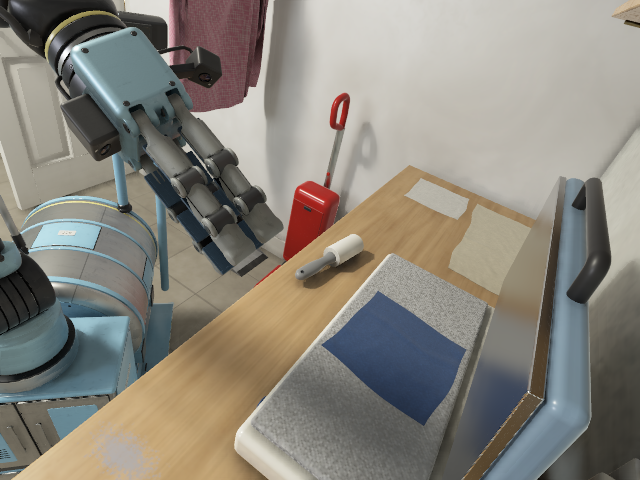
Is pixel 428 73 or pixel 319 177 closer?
pixel 428 73

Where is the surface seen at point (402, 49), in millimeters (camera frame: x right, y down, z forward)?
(318, -734, 1443)

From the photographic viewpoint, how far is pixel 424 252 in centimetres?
106.0

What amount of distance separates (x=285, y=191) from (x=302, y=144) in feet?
0.99

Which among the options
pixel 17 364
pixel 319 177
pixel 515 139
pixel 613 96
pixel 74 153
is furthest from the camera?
pixel 74 153

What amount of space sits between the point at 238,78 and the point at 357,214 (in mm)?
940

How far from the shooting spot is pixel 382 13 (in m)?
1.43

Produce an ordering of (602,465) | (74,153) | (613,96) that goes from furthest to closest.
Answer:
1. (74,153)
2. (613,96)
3. (602,465)

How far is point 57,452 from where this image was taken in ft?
1.64

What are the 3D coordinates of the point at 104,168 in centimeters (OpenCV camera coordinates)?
(-142.8, -47.4, 248.0)

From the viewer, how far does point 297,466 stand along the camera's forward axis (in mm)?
492

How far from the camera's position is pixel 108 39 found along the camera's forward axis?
252 mm

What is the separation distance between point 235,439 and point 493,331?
16.26 inches

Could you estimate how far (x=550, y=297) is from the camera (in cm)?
35.7

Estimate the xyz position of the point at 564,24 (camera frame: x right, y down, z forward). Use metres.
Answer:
(0.763, -0.672, 1.167)

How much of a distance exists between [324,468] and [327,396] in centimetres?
10.0

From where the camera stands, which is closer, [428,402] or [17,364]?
[428,402]

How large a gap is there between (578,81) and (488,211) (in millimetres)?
488

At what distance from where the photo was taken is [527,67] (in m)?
1.26

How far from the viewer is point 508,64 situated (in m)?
1.29

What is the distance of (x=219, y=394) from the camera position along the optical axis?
0.61 metres

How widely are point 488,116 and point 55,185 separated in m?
2.38

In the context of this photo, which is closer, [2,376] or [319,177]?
[2,376]
